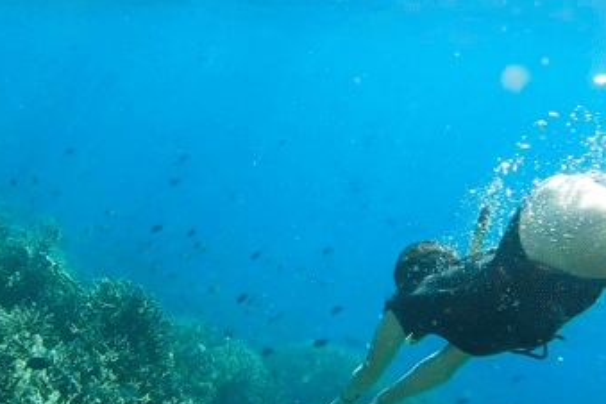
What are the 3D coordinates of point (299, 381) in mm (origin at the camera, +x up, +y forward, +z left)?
(-5454, 19509, 260)

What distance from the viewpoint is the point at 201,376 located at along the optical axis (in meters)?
12.6

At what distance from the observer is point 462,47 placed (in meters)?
47.7

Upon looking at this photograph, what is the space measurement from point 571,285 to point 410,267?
1.31 meters

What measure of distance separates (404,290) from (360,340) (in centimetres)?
2822

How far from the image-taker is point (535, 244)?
15.6ft

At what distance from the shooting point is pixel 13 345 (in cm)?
681

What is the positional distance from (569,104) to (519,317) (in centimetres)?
8802

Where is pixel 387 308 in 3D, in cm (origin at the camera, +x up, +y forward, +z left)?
(-95, 589, -69)

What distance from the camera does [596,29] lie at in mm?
35563

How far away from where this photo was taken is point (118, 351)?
8.76m

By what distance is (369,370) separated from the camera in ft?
20.7

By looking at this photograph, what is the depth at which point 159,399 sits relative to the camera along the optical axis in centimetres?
814

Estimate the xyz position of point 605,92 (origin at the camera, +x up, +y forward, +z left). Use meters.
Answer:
(12.17, 76.99, -32.32)

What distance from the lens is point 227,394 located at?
1302 centimetres
